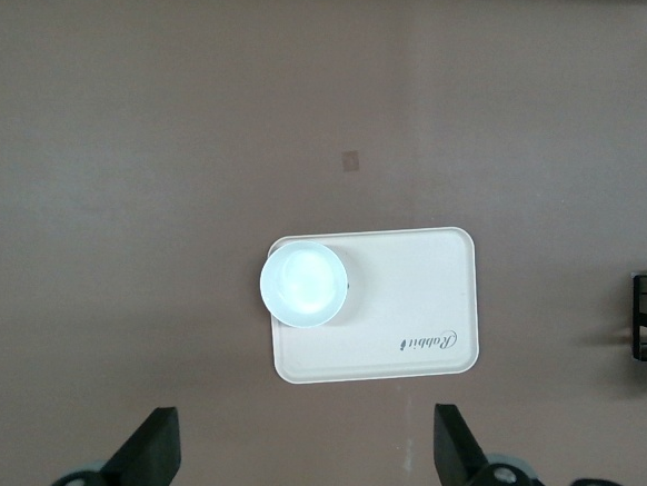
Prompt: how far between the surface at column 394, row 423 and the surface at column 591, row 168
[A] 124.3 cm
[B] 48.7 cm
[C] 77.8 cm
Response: [B] 48.7 cm

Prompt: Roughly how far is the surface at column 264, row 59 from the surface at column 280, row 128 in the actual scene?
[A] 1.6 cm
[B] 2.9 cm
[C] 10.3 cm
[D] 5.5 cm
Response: [C] 10.3 cm

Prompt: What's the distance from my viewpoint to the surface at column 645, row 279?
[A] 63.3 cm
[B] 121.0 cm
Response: [A] 63.3 cm

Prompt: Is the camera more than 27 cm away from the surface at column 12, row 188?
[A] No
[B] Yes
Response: [B] Yes

